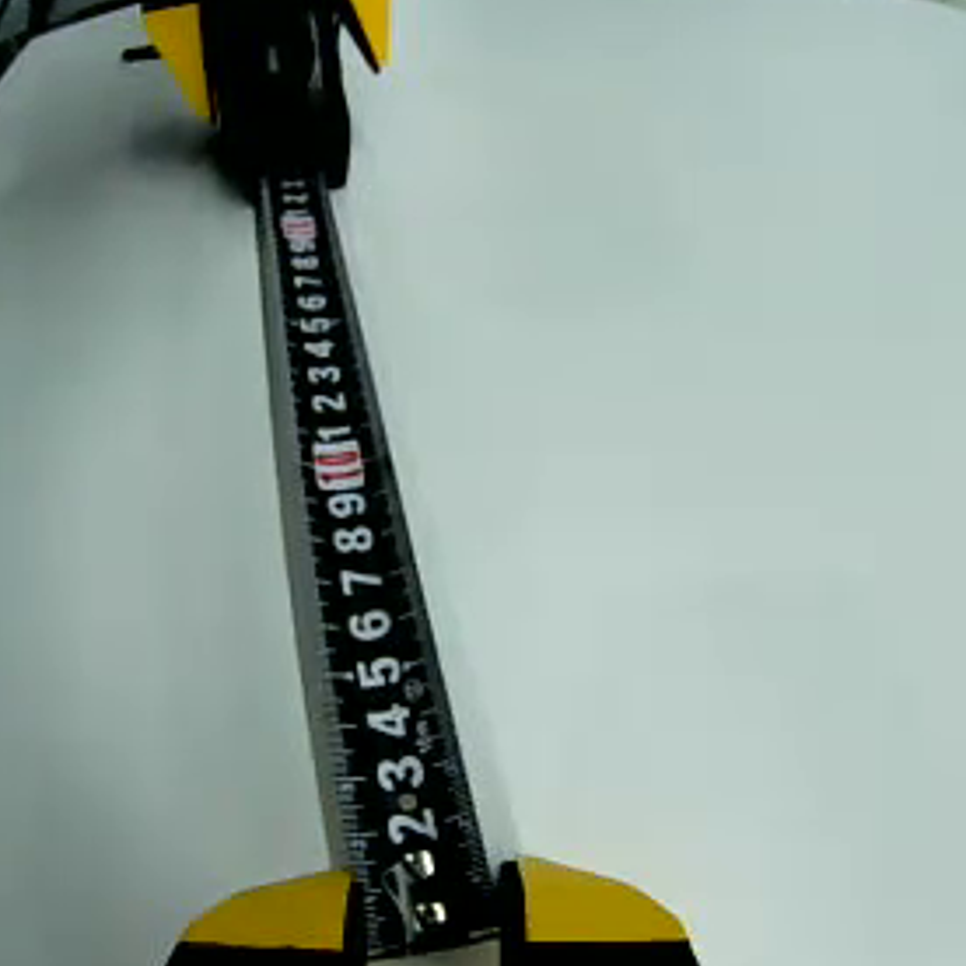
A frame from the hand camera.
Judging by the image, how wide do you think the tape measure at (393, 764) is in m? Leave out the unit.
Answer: 0.026
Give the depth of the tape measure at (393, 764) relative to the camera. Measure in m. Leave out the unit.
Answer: 0.126
